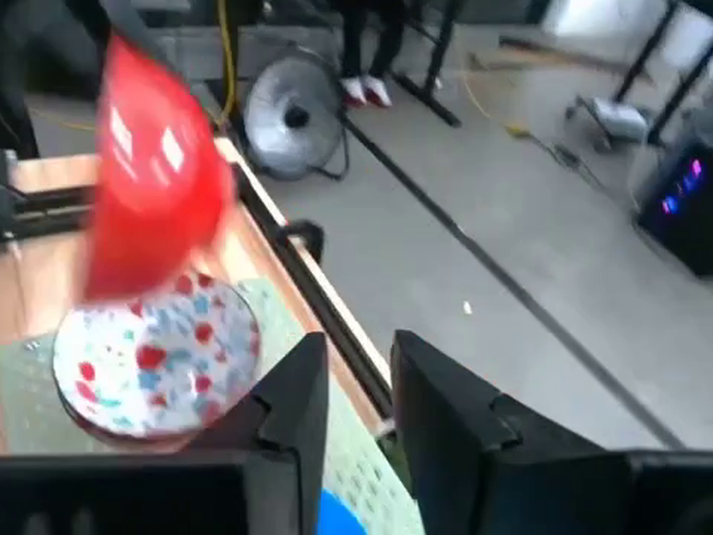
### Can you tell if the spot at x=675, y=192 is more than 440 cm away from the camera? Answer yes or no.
no

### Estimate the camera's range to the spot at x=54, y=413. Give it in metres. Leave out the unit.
0.435

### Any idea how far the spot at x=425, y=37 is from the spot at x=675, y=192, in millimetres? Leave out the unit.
2050

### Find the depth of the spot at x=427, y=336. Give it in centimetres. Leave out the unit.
171.6

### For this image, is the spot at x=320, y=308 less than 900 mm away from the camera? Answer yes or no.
yes

